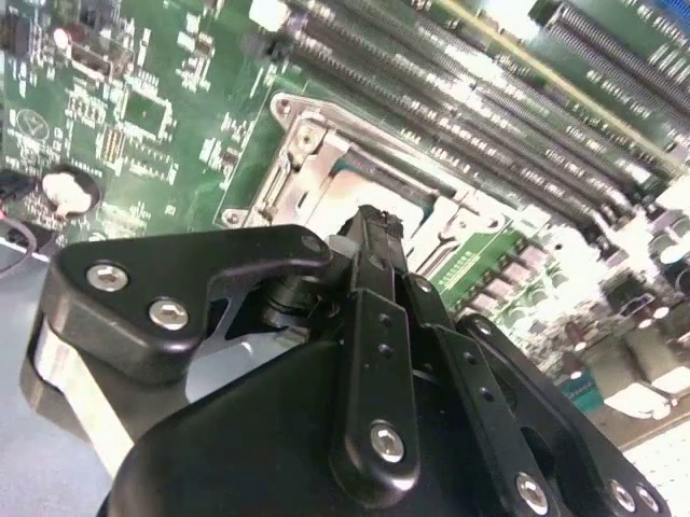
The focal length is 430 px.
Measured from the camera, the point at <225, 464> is fifty-six millimetres away.
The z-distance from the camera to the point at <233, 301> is ninety-three millimetres.
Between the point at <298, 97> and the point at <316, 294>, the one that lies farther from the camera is the point at <298, 97>.
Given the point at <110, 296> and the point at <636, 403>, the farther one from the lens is the point at <636, 403>.
